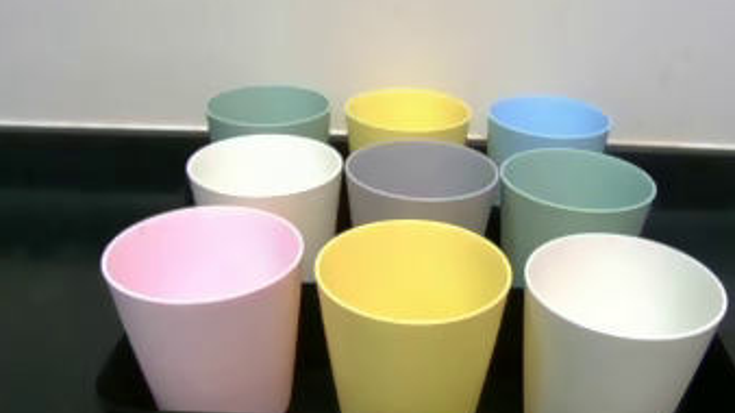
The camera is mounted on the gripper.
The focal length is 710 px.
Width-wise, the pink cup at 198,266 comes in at 6.6 cm.
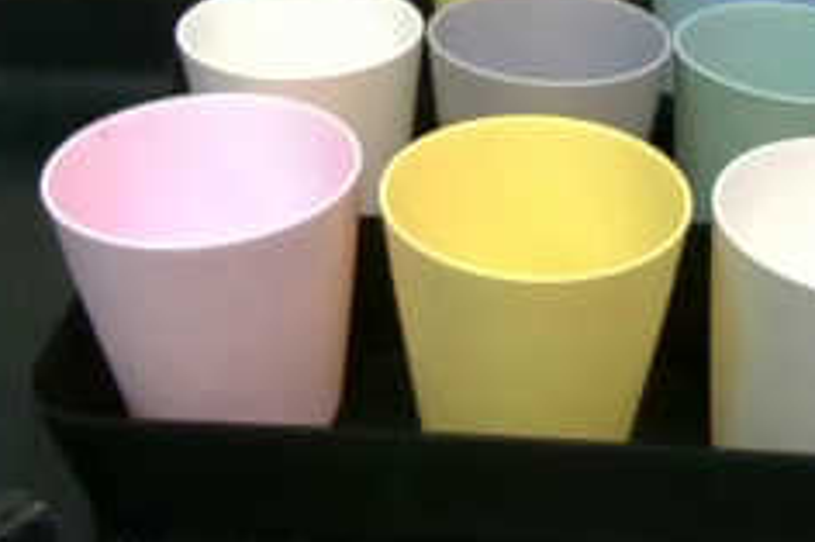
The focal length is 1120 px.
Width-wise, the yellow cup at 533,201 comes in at 6.5 cm.
